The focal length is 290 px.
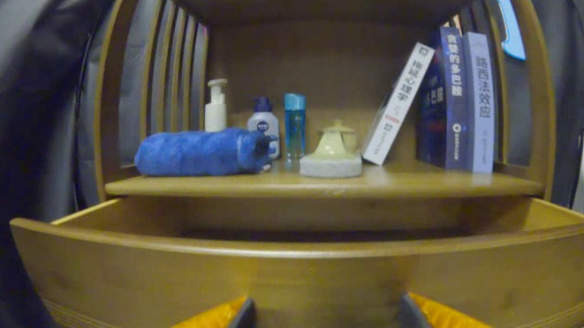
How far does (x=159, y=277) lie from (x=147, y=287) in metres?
0.02

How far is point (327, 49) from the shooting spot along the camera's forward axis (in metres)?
0.61

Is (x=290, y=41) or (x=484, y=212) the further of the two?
(x=290, y=41)

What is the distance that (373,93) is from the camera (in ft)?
1.99

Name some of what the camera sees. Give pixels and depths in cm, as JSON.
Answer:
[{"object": "rolled blue towel", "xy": [201, 153], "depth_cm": 34.2}, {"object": "pale lidded jar", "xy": [332, 151], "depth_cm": 33.0}, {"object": "white pump bottle", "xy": [216, 105], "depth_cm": 55.1}, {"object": "countertop shelf", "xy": [418, 183], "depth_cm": 28.5}]

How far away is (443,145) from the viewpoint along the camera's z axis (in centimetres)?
41.0

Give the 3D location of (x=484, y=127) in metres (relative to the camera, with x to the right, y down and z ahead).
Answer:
(0.276, -0.070, 0.351)

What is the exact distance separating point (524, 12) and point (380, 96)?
391 mm

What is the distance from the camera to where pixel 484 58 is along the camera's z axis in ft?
1.11

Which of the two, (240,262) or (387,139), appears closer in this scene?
(240,262)

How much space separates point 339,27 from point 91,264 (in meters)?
0.67

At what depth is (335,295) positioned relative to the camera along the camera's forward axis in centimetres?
13.9

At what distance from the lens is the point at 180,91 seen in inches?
20.15

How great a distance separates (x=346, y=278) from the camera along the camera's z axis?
138mm

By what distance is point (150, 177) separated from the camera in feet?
1.18

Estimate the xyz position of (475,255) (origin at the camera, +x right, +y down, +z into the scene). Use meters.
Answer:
(0.102, 0.057, 0.130)

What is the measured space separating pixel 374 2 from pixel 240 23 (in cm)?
30.7

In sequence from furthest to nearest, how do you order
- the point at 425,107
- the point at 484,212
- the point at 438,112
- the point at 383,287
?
the point at 425,107, the point at 438,112, the point at 484,212, the point at 383,287
